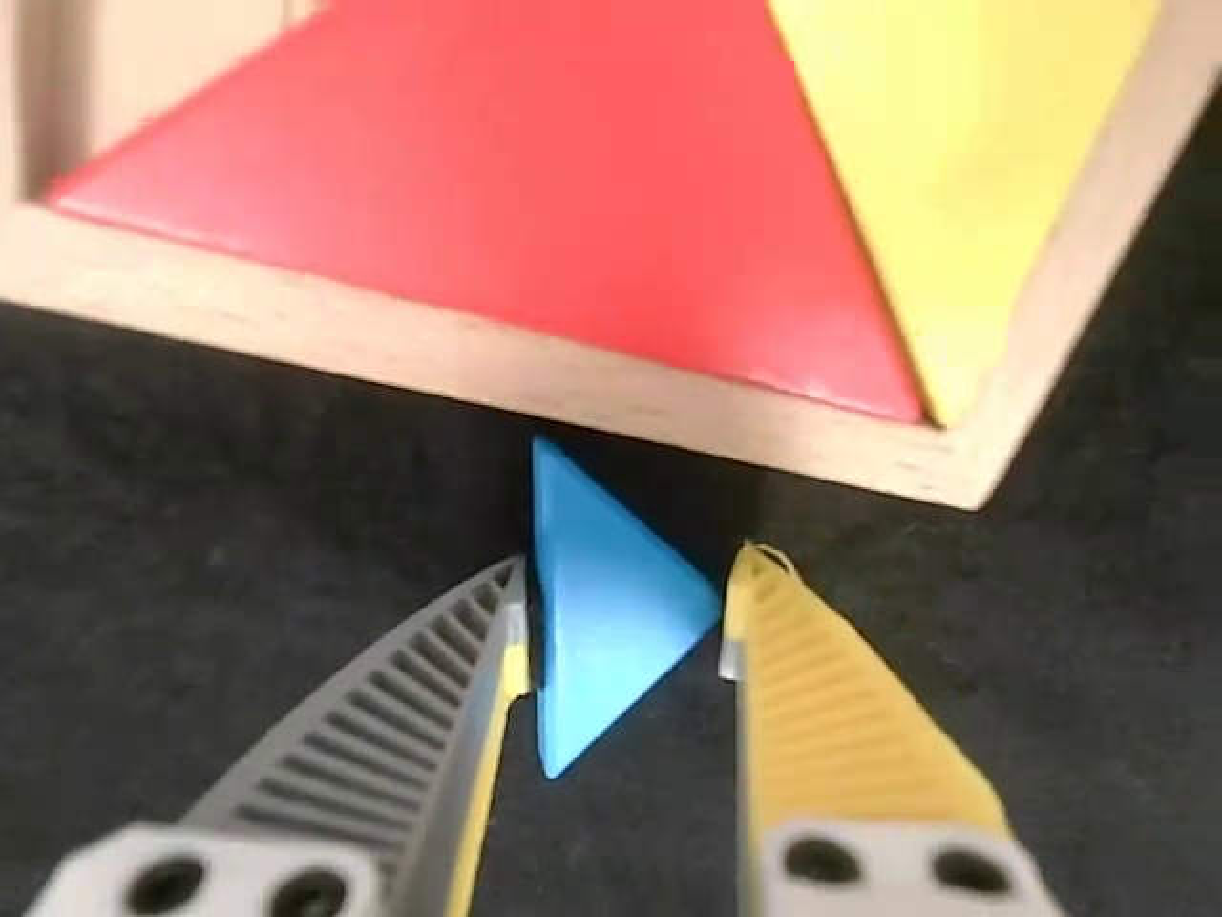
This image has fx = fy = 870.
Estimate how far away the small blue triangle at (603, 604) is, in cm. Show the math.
True size: about 2.4 cm
Edge pixels: (542, 608), (718, 599)
Size in pixels = sqrt((718 - 542)^2 + (608 - 599)^2) = 176 px
Depth = focal length * true size / size in pixels = 870 * 2.4 / 176 = 11.9 cm
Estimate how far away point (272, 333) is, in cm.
10.4
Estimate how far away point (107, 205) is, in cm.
9.6
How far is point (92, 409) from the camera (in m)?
0.111
